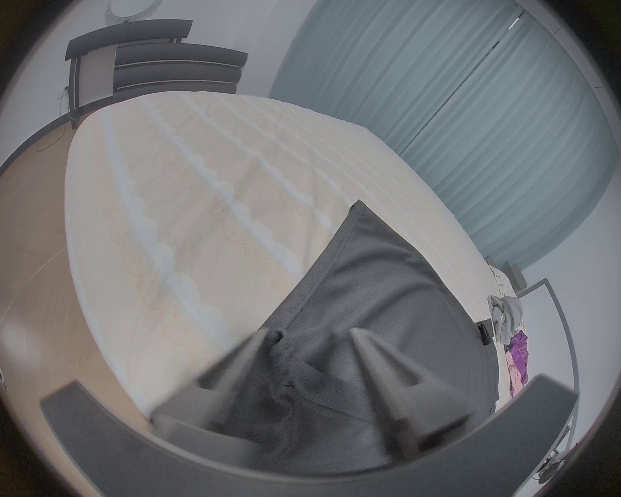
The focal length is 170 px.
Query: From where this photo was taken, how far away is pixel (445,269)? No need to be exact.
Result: roughly 312mm
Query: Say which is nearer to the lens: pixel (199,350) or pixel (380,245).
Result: pixel (199,350)
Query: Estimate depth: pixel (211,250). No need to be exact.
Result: roughly 116mm
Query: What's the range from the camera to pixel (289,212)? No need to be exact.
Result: roughly 175mm
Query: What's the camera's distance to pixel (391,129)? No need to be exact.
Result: roughly 1132mm
